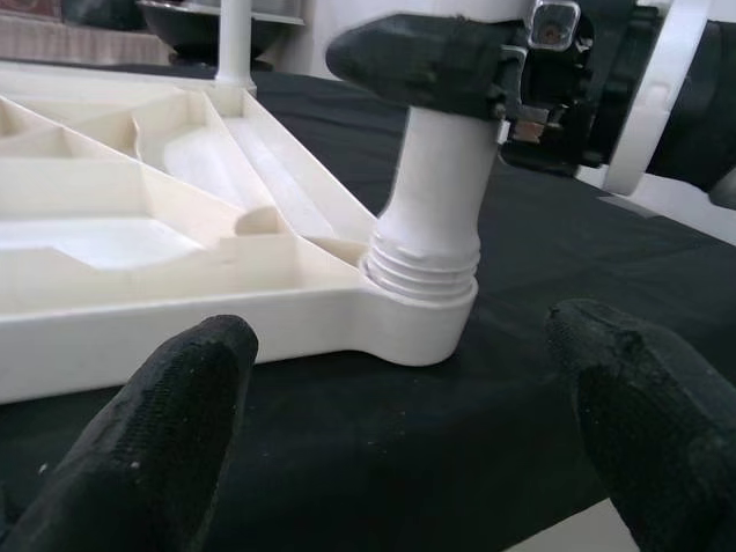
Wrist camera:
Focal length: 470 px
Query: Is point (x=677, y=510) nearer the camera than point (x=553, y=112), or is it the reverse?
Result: Point (x=677, y=510)
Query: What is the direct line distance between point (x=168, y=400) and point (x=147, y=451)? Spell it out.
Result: Eight millimetres
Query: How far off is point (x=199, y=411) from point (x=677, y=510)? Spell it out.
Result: Sixty-nine millimetres
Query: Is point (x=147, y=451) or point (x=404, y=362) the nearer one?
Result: Point (x=147, y=451)
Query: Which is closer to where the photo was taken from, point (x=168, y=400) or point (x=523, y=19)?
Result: Point (x=168, y=400)
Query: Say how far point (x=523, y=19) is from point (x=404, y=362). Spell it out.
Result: One hundred forty-nine millimetres
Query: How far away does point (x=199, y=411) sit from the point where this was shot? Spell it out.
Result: Seventy-two millimetres
